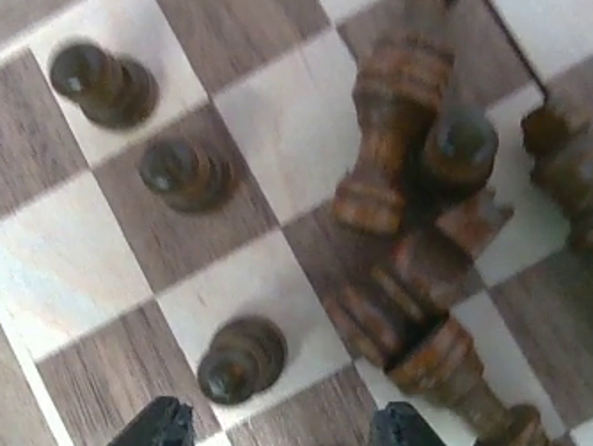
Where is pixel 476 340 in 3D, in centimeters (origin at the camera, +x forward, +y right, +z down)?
(13.7, 3.5, 2.3)

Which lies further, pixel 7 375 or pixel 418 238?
pixel 7 375

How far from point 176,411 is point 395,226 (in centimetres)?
5.8

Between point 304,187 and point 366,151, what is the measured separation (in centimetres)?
1.9

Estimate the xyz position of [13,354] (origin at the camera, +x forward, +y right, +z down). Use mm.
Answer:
(147, -60, 28)

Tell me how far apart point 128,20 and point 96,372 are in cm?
7.5

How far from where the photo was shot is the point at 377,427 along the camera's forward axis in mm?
90

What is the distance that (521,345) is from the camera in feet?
0.446

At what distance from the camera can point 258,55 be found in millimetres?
144

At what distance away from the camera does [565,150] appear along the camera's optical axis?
0.123 m

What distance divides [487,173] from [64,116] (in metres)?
0.088

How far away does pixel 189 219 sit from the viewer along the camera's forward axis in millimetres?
144

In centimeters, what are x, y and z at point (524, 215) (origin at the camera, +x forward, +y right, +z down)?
(13.7, 4.4, -0.1)

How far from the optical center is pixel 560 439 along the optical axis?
5.29 inches

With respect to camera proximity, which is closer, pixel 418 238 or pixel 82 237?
pixel 418 238

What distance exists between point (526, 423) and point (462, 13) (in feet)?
0.260

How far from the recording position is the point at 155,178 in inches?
4.65

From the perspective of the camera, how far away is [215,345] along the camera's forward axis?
12.2 cm

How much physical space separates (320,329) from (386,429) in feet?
0.188

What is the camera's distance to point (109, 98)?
0.422 ft

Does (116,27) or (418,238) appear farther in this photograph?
(116,27)
